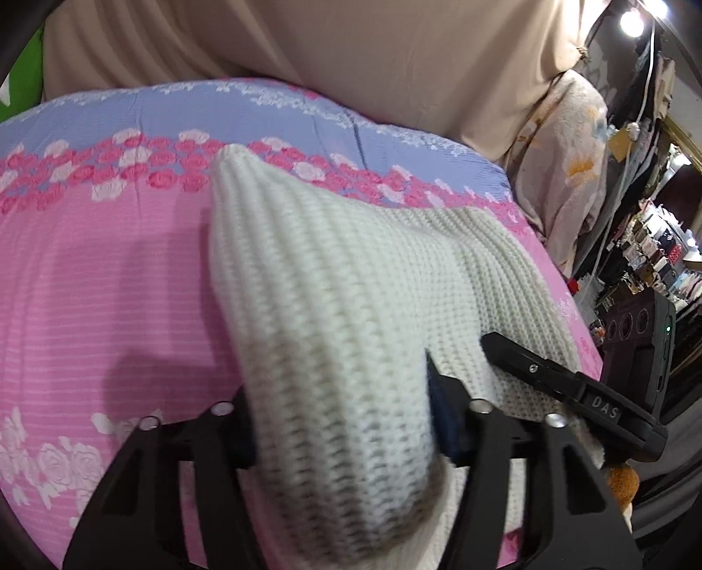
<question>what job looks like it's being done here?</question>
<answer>it looks like a piece of clothing is being picked up or folded on a bed.</answer>
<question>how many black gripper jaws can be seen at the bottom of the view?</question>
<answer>two</answer>
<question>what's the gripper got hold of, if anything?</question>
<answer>a white knit garment</answer>
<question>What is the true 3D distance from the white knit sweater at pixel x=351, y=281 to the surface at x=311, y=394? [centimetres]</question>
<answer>4.0</answer>
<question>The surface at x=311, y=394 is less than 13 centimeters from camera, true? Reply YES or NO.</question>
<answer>YES</answer>
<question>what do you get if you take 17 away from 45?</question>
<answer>45 minus 17 is 28.</answer>
